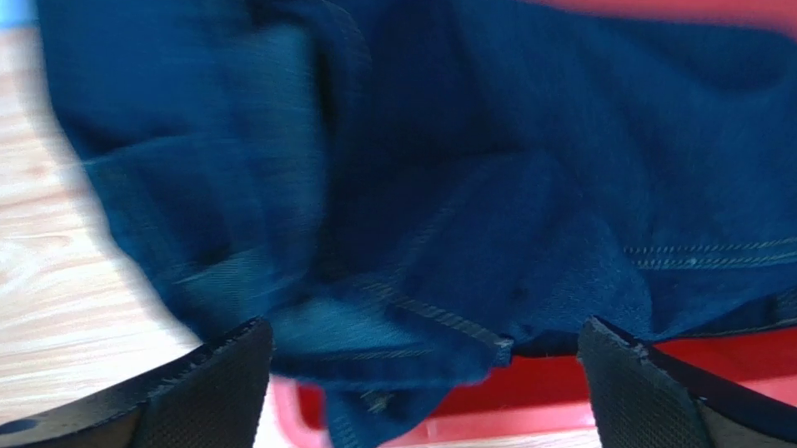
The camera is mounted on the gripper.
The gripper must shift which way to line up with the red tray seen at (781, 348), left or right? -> right
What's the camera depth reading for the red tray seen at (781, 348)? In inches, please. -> 9.8
